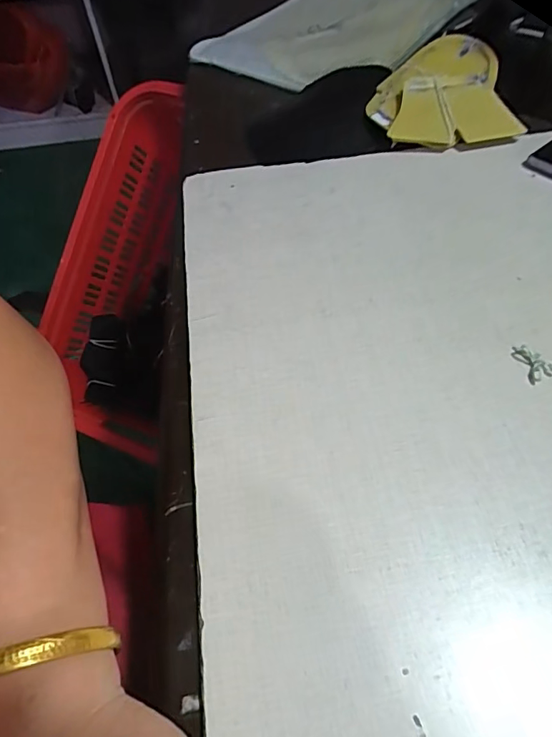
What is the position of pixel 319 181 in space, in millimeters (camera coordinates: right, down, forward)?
(37, -161, 410)

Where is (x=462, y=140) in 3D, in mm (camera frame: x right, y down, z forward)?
(164, -200, 417)

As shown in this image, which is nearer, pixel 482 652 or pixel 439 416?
pixel 482 652

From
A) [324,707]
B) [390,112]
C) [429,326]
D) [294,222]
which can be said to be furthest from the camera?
[390,112]

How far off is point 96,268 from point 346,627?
77.1 cm

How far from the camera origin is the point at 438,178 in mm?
405

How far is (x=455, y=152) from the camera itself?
16.44 inches

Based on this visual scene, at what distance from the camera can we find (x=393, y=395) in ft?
0.95

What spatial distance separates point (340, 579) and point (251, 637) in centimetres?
5.0

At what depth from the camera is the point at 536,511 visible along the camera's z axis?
0.25 m

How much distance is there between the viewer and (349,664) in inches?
8.34

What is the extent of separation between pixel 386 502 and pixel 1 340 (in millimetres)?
216

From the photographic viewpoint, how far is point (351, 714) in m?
0.20

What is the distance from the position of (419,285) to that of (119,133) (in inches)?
26.13

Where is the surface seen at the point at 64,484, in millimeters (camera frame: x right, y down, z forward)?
(-94, 52, 211)

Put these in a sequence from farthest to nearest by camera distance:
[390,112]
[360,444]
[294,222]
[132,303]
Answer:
1. [132,303]
2. [390,112]
3. [294,222]
4. [360,444]

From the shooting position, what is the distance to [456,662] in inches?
8.25

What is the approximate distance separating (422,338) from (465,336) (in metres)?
0.03

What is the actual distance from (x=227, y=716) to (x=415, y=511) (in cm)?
12.7

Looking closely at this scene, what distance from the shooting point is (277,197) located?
1.321 feet

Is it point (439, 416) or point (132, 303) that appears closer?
point (439, 416)

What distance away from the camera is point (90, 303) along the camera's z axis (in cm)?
85.0

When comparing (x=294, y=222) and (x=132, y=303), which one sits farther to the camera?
(x=132, y=303)
